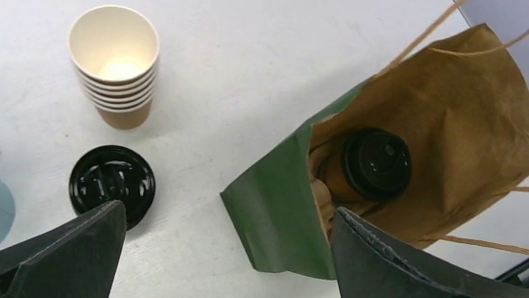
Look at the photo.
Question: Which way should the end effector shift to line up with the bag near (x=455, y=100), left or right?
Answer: right

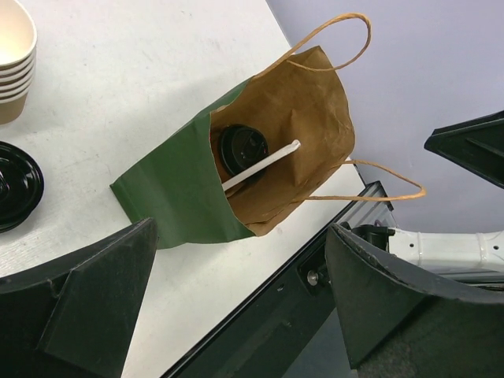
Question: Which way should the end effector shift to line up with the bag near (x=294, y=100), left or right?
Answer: right

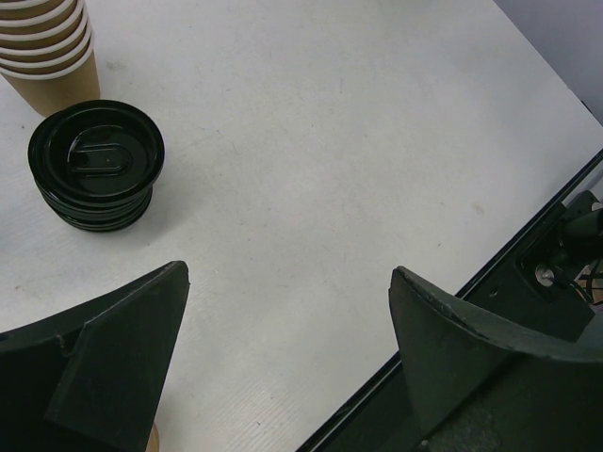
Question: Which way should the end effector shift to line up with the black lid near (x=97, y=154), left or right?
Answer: left

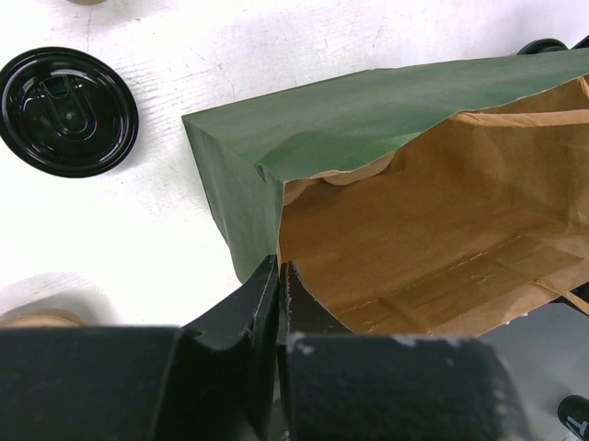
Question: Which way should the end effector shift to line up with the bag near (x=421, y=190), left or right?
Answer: right

